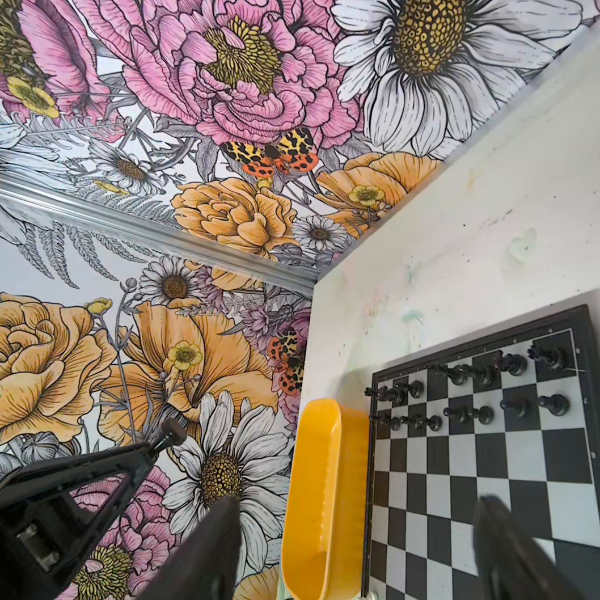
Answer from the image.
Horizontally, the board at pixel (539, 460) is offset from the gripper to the right.
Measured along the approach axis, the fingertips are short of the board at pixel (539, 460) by 15.5 cm.
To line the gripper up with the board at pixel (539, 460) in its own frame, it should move 14.9 cm right and 15.6 cm down.
